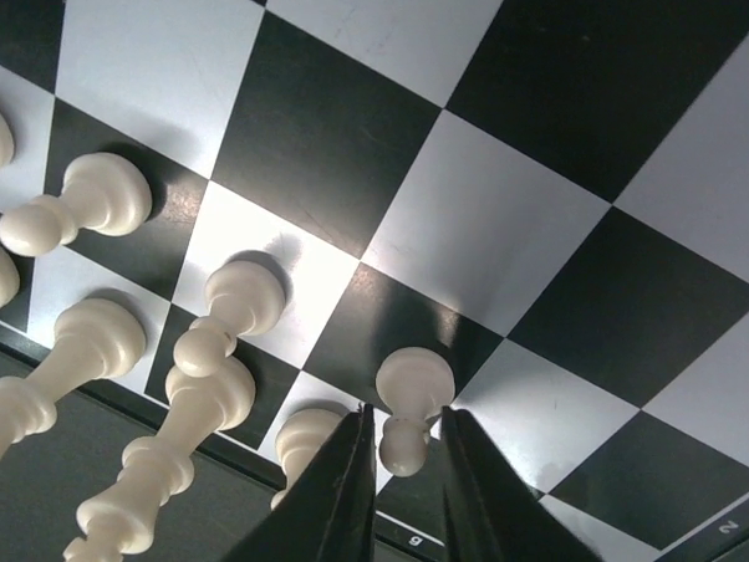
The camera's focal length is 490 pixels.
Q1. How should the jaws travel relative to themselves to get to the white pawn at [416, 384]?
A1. right by 2 mm / up by 10 mm / forward by 3 mm

